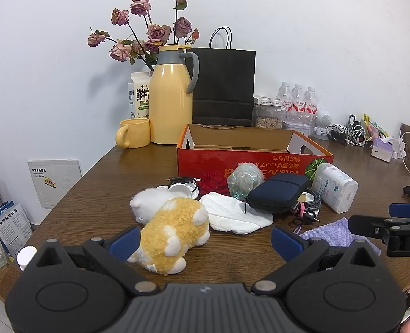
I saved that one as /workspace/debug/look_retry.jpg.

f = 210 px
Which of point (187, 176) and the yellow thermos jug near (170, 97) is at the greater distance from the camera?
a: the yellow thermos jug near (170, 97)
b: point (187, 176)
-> a: the yellow thermos jug near (170, 97)
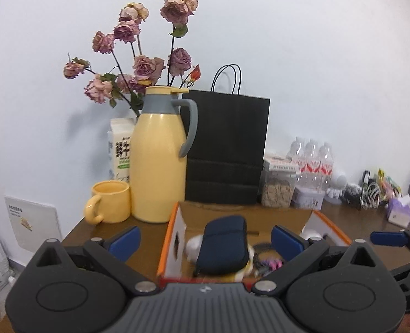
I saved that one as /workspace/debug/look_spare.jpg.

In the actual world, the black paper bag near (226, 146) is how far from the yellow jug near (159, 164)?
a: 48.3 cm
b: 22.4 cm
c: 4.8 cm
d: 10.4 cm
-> b: 22.4 cm
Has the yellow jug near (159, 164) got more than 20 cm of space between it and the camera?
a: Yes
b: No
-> a: Yes
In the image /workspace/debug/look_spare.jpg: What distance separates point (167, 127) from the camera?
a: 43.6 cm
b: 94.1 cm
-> a: 43.6 cm
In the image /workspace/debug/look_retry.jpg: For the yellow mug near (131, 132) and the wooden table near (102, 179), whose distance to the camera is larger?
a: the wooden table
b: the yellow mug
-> b: the yellow mug
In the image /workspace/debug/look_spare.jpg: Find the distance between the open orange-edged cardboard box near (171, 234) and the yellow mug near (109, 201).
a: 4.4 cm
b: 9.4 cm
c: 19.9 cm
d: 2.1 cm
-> c: 19.9 cm
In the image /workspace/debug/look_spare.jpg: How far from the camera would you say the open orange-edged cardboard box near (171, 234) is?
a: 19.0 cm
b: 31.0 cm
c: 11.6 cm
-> b: 31.0 cm
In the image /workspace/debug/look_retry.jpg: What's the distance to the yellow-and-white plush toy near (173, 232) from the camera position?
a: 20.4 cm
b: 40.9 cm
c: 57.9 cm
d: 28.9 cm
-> a: 20.4 cm
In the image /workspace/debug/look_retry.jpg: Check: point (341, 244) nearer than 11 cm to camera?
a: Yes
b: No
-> b: No
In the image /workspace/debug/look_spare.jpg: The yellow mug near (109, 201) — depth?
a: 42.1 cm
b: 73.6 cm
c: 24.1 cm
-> a: 42.1 cm
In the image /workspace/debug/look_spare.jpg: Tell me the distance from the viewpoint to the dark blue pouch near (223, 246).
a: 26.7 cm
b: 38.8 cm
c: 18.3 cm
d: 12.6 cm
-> a: 26.7 cm
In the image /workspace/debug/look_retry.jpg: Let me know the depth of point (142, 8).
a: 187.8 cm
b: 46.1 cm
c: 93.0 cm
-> b: 46.1 cm
